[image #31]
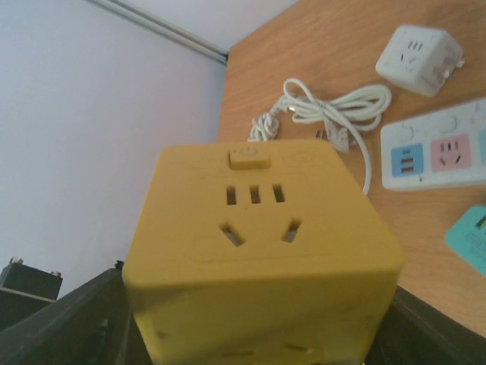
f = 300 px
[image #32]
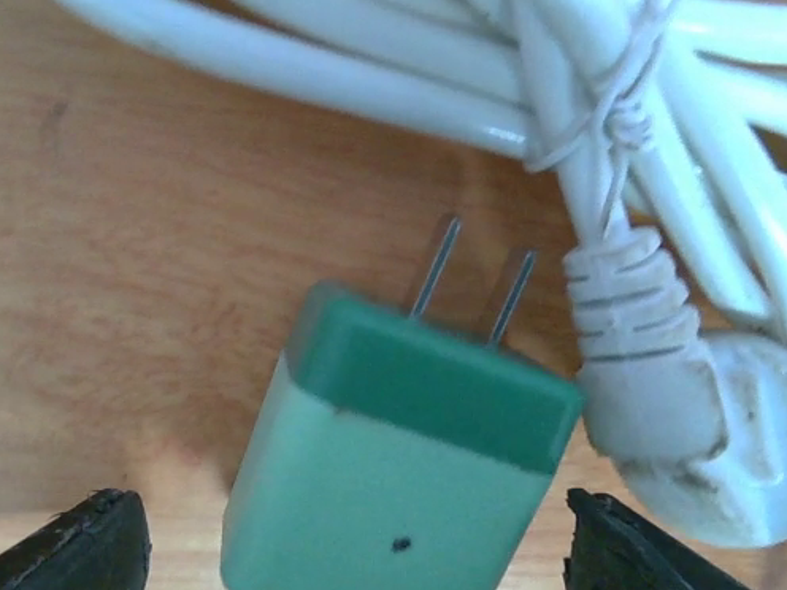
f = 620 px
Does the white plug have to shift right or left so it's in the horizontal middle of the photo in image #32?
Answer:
left
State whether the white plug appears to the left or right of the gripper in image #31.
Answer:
right
